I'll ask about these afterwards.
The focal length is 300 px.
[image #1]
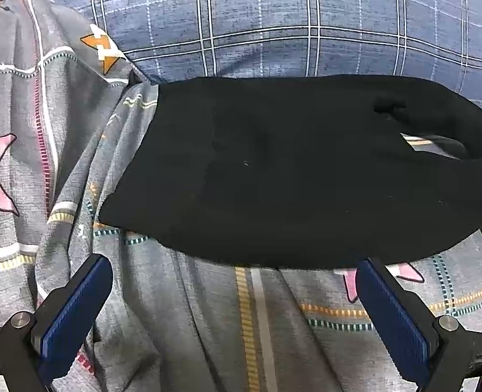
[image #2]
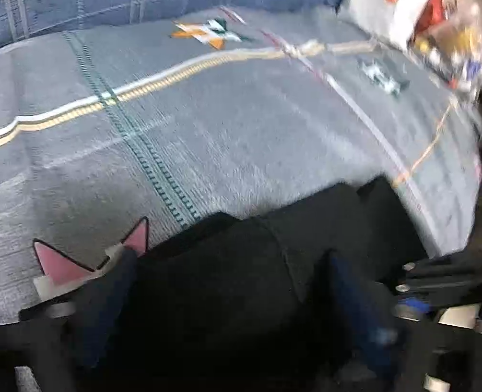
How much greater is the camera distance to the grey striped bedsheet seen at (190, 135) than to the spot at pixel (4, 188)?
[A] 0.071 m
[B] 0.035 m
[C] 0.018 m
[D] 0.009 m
[A] 0.071 m
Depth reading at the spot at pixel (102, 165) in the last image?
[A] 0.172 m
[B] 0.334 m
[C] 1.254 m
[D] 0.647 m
[A] 0.172 m
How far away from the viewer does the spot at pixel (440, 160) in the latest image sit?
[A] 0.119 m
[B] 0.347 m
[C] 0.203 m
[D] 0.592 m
[B] 0.347 m
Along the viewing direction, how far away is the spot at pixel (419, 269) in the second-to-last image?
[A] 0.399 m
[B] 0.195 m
[B] 0.195 m
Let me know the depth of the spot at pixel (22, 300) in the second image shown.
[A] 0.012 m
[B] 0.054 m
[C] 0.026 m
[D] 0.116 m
[D] 0.116 m
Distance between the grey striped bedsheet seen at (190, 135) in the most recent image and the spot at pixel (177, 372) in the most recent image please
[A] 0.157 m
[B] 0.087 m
[A] 0.157 m
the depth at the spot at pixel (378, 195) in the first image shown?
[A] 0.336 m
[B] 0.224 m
[B] 0.224 m
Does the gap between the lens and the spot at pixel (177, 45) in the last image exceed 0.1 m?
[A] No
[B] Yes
[B] Yes
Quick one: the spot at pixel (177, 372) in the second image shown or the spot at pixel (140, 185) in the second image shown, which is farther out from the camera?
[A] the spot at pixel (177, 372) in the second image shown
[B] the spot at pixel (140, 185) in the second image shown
[B] the spot at pixel (140, 185) in the second image shown
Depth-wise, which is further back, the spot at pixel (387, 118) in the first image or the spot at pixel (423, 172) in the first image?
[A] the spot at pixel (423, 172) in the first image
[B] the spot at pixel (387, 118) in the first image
[B] the spot at pixel (387, 118) in the first image
